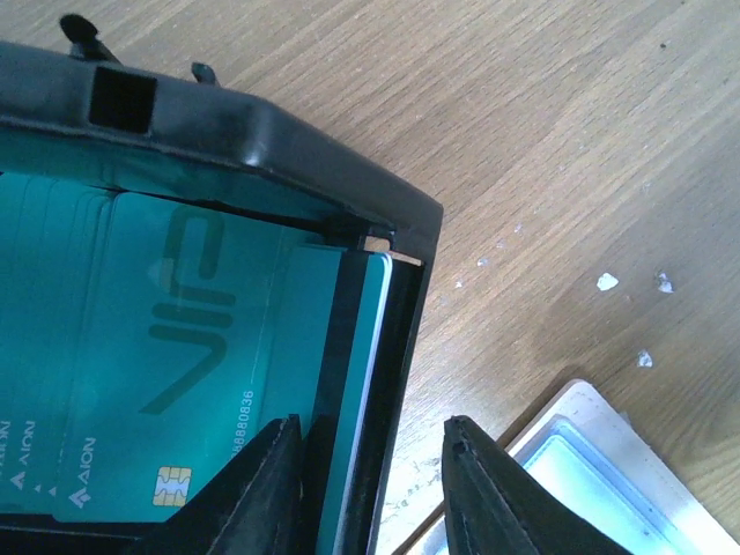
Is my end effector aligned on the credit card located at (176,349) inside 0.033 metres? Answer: no
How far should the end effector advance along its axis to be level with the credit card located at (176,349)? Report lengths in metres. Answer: 0.027 metres or so.
